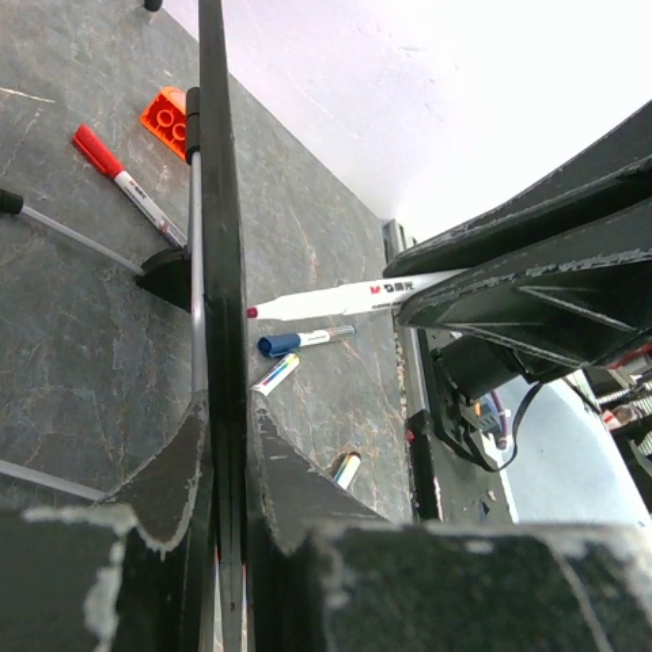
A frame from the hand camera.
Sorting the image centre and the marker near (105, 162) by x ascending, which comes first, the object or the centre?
the object
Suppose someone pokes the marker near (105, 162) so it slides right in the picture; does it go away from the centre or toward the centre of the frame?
toward the centre
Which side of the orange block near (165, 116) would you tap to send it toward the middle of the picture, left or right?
left
